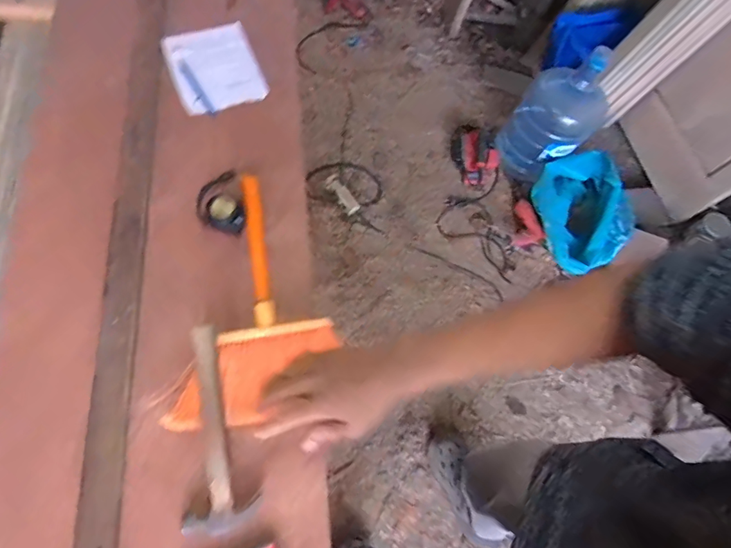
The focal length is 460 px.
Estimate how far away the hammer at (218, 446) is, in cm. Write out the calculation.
Opposite edges: (212, 326), (204, 535)
Physical size parallel to the image plane ≈ 28.0 cm
Size in pixels = √((212 − 204)² + (535 − 326)²) = 209 px
Depth = focal length × physical size / size in pixels = 460 × 28.0 / 209 = 61.6 cm
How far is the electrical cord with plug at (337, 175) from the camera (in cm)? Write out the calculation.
Opposite edges: (312, 169), (379, 201)
Physical size parallel to the image plane ≈ 28.2 cm
Size in pixels = √((379 − 312)² + (201 − 169)²) = 74 px
Depth = focal length × physical size / size in pixels = 460 × 28.2 / 74 = 175.3 cm
